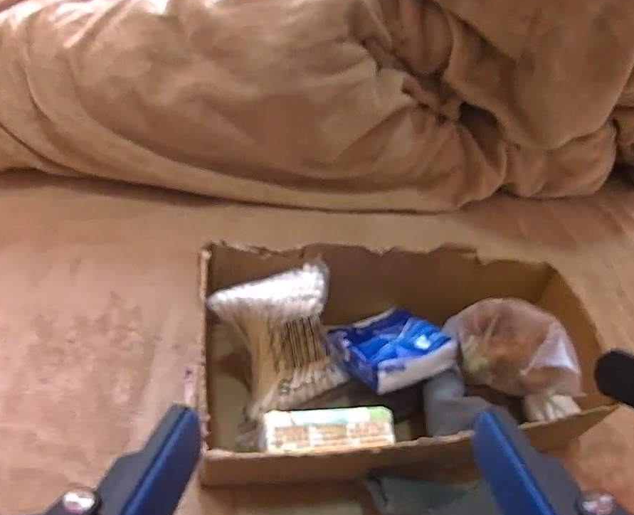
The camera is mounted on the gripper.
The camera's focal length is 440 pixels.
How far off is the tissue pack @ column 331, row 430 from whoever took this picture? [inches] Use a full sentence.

The tissue pack @ column 331, row 430 is at a depth of 7.5 in.

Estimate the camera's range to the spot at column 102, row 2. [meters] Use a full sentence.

Measured from the camera, the spot at column 102, row 2 is 0.381 m away.

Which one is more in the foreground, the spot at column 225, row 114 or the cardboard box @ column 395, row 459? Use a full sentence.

Comparing how far the spot at column 225, row 114 and the cardboard box @ column 395, row 459 are from the camera, the nearer is the cardboard box @ column 395, row 459.

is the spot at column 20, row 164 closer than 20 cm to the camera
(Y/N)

N.

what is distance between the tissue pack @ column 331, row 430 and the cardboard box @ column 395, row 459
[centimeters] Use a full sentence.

In the real scene, the tissue pack @ column 331, row 430 and the cardboard box @ column 395, row 459 are separated by 3.4 cm, point to point.

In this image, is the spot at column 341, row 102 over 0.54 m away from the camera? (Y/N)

N.

